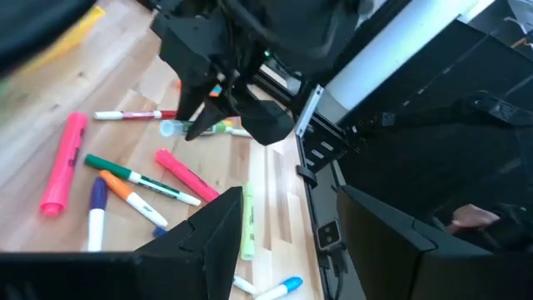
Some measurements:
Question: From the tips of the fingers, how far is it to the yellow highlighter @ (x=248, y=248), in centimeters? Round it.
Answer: 25 centimeters

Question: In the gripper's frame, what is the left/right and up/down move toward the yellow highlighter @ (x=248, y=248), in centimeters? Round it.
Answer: 4 centimeters left; 17 centimeters down

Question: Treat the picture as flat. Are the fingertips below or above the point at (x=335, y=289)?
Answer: above

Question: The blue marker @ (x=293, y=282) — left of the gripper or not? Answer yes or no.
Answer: no

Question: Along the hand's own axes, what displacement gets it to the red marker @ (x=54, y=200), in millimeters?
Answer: 195 millimeters left; 62 millimeters down; 105 millimeters forward

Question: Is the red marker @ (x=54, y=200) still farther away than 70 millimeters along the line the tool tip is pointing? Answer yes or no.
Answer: yes

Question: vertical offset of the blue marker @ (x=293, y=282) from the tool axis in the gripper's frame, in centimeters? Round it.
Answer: 23 centimeters down

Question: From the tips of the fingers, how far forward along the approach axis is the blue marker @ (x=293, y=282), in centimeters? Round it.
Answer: 18 centimeters

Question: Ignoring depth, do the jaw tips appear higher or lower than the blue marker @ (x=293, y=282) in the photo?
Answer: higher

